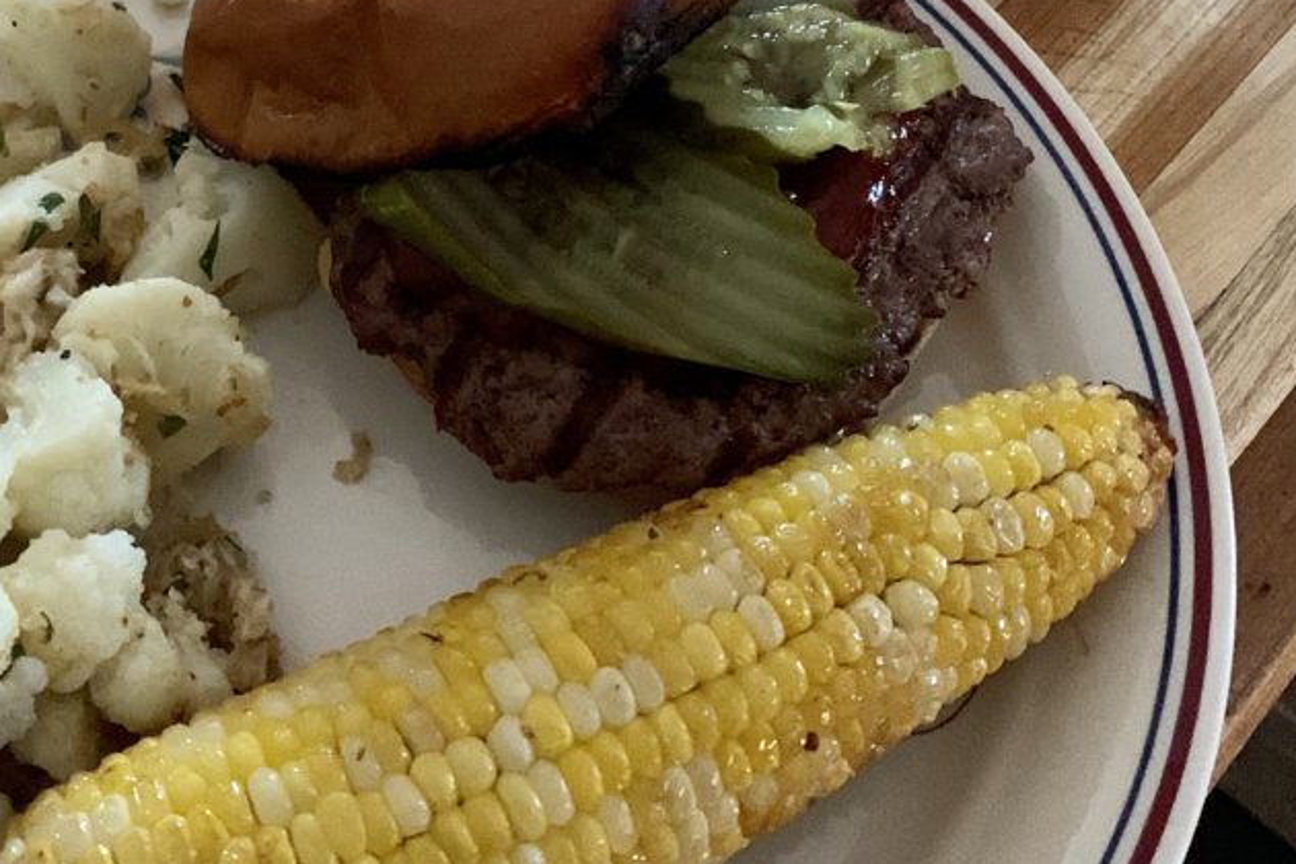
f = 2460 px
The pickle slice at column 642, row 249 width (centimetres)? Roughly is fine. 3 centimetres
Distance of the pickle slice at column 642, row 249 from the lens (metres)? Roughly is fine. 0.38 metres
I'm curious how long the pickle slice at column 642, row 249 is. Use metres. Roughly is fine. 0.08 metres
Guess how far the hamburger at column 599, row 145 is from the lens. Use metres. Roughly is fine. 0.39 metres
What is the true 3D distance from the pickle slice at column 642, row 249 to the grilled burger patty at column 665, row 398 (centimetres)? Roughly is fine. 2 centimetres
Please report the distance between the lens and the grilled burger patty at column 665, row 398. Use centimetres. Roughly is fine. 38 centimetres
